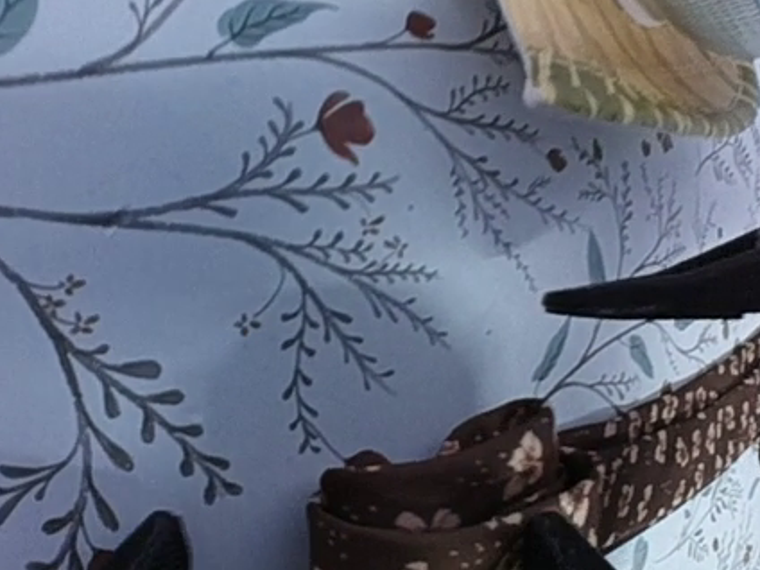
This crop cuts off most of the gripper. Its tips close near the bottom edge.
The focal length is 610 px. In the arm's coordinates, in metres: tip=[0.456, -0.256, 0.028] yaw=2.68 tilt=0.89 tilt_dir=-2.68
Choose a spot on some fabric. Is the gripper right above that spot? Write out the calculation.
Fabric: pixel (416, 540)
Spot straight below the gripper: (354, 544)
Offset right in the image: about 0.000 m
Offset up in the image: about 0.004 m
Image right, in the arm's axes = (cos(yaw), sin(yaw)) = (cos(2.68), sin(2.68)) = (-0.895, 0.445)
Image up, in the arm's axes = (-sin(yaw), cos(yaw)) = (-0.445, -0.895)
Move = offset right * image right + offset up * image up = 0.000 * (-0.895, 0.445) + 0.004 * (-0.445, -0.895) = (-0.002, -0.004) m
Goal = tip + move = (0.456, -0.256) + (-0.002, -0.004) = (0.454, -0.260) m
Distance to move = sqrt((-0.002)^2 + (-0.004)^2) = 0.004 m
Lined up (within 0.02 m)? 0.004 < 0.02, so yes
